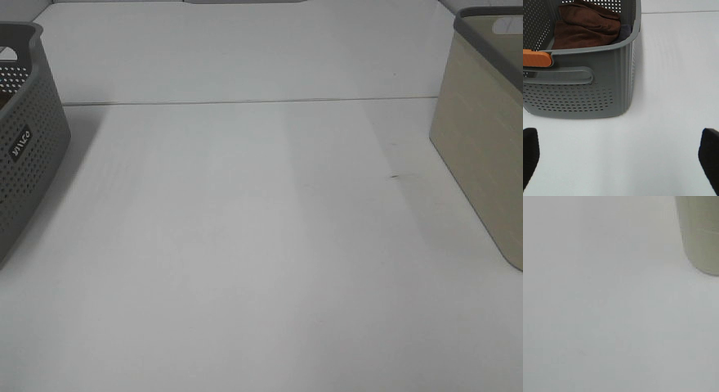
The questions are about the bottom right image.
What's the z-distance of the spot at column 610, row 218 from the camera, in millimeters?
482 mm
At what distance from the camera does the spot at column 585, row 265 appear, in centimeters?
45.5 cm
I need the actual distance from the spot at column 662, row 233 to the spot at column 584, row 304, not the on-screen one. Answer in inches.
3.9 in
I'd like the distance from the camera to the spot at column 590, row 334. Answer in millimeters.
417 mm
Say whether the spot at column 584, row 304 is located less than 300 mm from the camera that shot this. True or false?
false
